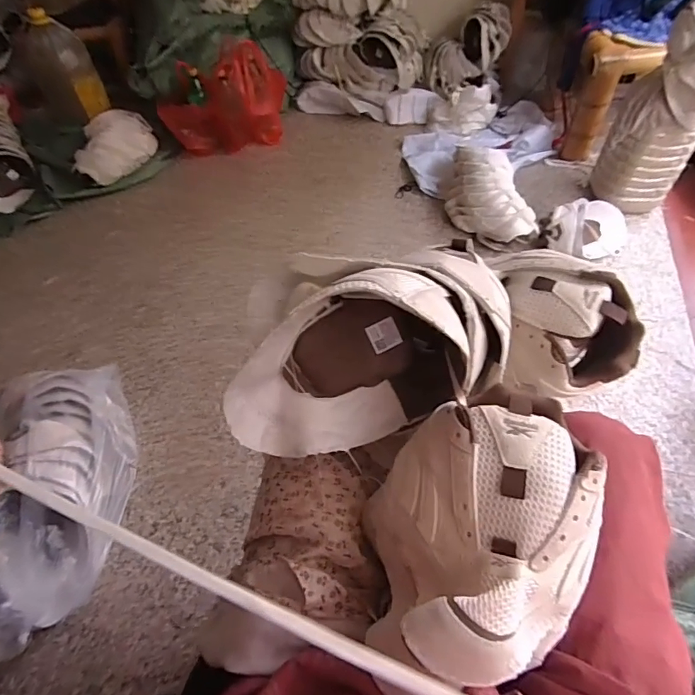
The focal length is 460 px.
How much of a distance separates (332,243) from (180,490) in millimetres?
737

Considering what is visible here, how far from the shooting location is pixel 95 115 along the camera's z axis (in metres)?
1.566

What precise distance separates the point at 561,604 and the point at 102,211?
1.475m

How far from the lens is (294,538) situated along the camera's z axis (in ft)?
1.318

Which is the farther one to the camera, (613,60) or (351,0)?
(351,0)

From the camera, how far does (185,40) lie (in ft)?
5.208

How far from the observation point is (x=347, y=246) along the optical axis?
1261 mm

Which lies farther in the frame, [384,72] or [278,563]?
[384,72]

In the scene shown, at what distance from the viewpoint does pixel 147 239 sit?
1278 millimetres

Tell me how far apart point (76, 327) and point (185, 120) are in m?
0.836

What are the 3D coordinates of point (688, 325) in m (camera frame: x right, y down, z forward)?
(0.808, -0.051, 1.096)

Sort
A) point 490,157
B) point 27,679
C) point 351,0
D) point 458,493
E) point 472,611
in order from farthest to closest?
point 351,0
point 490,157
point 27,679
point 458,493
point 472,611

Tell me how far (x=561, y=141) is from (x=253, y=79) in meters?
1.050

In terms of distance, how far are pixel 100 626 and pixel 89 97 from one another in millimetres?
1627

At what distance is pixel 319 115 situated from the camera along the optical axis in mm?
1743

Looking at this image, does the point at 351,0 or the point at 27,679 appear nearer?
the point at 27,679

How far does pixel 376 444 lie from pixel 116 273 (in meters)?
1.046

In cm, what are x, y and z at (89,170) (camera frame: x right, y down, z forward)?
(-79.3, -54.5, 142.3)

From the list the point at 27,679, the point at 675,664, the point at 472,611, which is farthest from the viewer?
the point at 27,679

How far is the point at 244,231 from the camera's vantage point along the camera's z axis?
1.315m

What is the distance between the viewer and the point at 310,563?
15.06 inches

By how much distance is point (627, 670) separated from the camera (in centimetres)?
32.9

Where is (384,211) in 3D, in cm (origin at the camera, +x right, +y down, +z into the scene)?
(11.0, -40.4, 137.4)
